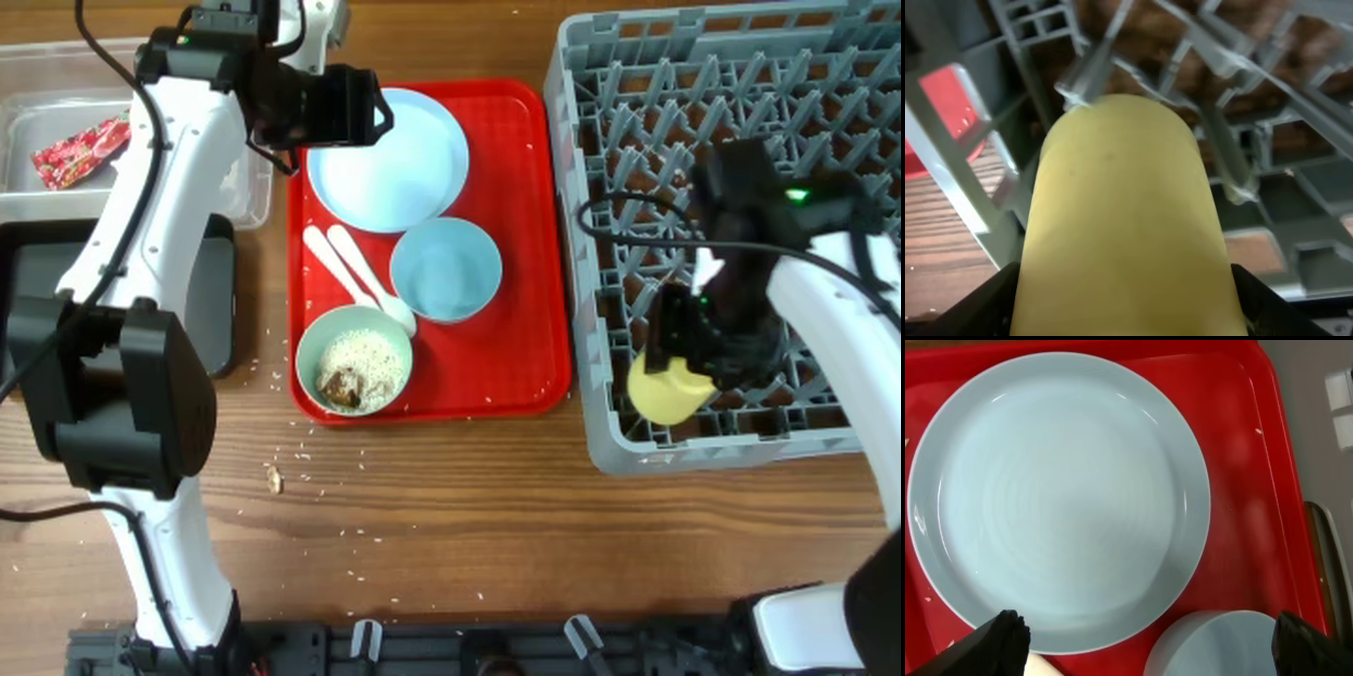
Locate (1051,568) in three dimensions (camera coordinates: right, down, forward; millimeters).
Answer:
(-49, 39, 232)

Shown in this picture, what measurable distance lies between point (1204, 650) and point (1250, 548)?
0.089 metres

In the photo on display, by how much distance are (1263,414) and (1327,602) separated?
0.578ft

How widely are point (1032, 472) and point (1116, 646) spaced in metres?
0.131

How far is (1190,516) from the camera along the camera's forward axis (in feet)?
0.835

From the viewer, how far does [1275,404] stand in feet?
0.922

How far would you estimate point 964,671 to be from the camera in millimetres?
70

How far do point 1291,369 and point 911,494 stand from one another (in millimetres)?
276

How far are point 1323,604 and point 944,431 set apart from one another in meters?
0.314

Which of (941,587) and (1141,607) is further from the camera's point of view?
(1141,607)

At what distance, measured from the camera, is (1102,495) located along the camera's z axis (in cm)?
24.4

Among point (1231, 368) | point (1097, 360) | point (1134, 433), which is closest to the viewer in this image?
point (1097, 360)

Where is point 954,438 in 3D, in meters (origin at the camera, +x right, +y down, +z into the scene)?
(-0.101, -0.040, 0.210)

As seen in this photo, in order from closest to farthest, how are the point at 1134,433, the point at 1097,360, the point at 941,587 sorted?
the point at 941,587, the point at 1097,360, the point at 1134,433

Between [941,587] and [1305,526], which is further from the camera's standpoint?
[1305,526]

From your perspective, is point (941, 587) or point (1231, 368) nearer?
point (941, 587)

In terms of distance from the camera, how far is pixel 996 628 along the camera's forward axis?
0.273 ft

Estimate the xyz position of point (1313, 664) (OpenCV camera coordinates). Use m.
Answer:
(0.039, 0.033, 0.072)

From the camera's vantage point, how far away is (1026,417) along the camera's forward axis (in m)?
0.227

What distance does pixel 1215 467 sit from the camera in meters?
0.275

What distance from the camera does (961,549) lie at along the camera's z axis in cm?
21.5

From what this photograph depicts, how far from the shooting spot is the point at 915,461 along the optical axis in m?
0.192

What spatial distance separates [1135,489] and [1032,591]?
0.095 metres
